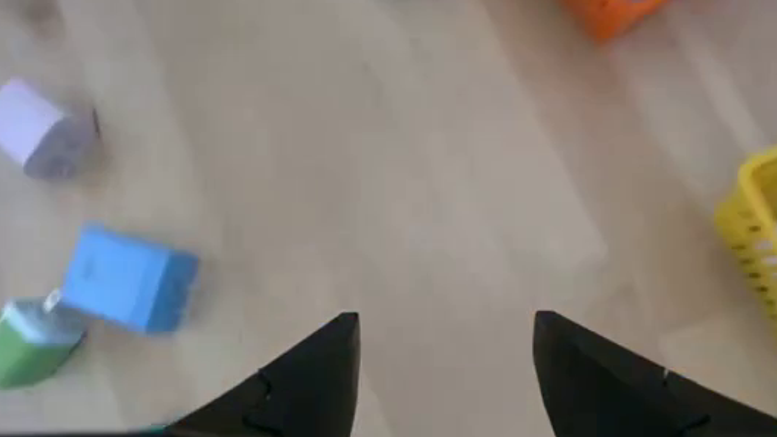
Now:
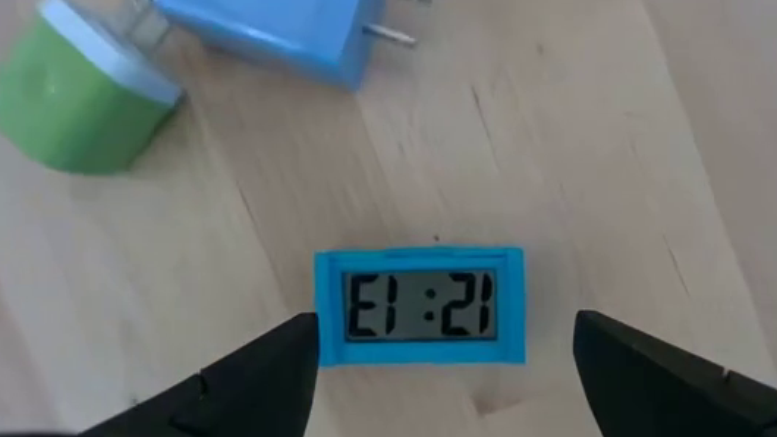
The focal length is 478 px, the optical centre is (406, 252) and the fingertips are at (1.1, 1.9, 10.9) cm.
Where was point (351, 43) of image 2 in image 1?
[157, 313]
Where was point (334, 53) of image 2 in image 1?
[145, 320]
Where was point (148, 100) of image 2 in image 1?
[57, 346]
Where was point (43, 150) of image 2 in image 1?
out of view
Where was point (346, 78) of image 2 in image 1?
[159, 328]
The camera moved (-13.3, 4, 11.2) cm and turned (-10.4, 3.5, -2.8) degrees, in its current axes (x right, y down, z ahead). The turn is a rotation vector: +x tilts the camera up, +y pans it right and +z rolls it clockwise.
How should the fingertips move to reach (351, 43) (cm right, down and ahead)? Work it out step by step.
In image 1: (157, 313)
Lens distortion: small
With the camera's turn undone = (157, 313) rotated by (10.4, -3.5, 2.8) degrees = (119, 213)
Parallax in x = 119 - 351 = -232 px
Pixels from centre = 119 - 406 = -287 px
Depth = (focal length × move right - pixels from centre × move ahead) / parallax = (478 × (-13.3) - (-287) × 11.2) / (-232) = (-6357.4 - (-3214.4)) / (-232) = -3143 / (-232) = 13.5 cm
Right of the camera = (x - centre x) × depth / focal length = (351 - 406) × 13.5 / 478 = -1.6 cm
Down from the camera = (y - centre y) × depth / focal length = (43 - 252) × 13.5 / 478 = -5.9 cm
Offset = (right, down, depth) - fingertips = (-1.6, -5.9, 13.5) - (1.1, 1.9, 10.9) = (-2.7, -7.8, 2.6) cm
Between the fingers? no
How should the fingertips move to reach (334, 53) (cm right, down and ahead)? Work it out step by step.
In image 1: (145, 320)
Lens distortion: small
With the camera's turn undone = (145, 320) rotated by (10.4, -3.5, 2.8) degrees = (107, 220)
Parallax in x = 107 - 334 = -227 px
Pixels from centre = 107 - 406 = -299 px
Depth = (focal length × move right - pixels from centre × move ahead) / parallax = (478 × (-13.3) - (-299) × 11.2) / (-227) = (-6357.4 - (-3348.8)) / (-227) = -3008.6 / (-227) = 13.3 cm
Right of the camera = (x - centre x) × depth / focal length = (334 - 406) × 13.3 / 478 = -2.0 cm
Down from the camera = (y - centre y) × depth / focal length = (53 - 252) × 13.3 / 478 = -5.5 cm
Offset = (right, down, depth) - fingertips = (-2.0, -5.5, 13.3) - (1.1, 1.9, 10.9) = (-3.1, -7.4, 2.4) cm
Between the fingers? no
